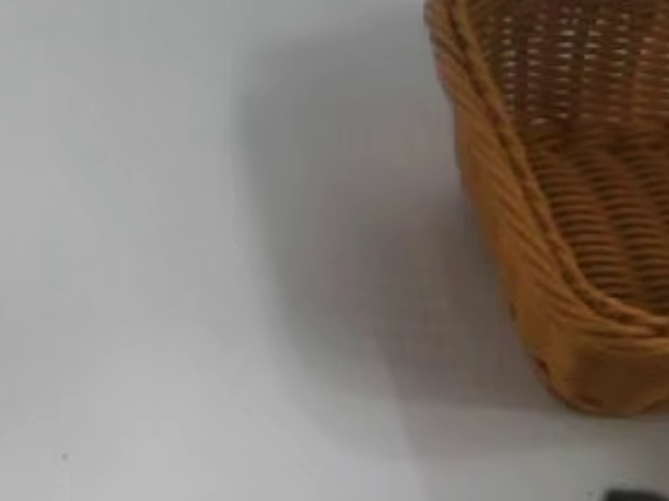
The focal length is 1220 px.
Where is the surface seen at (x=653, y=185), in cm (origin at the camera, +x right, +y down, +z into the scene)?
(13.0, -2.6, 52.5)

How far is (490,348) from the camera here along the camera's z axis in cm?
46.8

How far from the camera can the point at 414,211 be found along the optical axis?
20.18 inches

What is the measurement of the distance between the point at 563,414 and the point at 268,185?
0.501 feet

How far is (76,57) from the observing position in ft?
1.807

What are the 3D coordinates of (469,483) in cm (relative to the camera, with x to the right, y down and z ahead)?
(4.6, 8.1, 42.6)

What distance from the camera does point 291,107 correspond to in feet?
1.793

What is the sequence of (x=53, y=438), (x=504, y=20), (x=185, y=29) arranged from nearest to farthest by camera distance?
1. (x=53, y=438)
2. (x=504, y=20)
3. (x=185, y=29)

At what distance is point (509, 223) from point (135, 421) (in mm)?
144

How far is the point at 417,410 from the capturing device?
1.456 ft

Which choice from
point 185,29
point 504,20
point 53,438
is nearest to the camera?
point 53,438

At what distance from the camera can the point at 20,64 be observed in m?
0.543

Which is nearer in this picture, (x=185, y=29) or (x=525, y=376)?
(x=525, y=376)

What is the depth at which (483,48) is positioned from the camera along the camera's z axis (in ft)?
1.615

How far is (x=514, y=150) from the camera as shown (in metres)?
0.415

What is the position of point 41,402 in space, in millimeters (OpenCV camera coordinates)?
(-104, 54, 422)

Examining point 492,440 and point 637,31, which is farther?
point 637,31

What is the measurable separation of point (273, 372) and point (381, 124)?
5.83 inches

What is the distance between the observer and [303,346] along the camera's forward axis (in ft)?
1.499

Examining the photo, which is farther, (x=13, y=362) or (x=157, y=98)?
(x=157, y=98)

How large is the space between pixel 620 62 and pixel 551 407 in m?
0.156

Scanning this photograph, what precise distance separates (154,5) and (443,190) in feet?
0.557

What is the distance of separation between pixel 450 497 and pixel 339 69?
0.226m
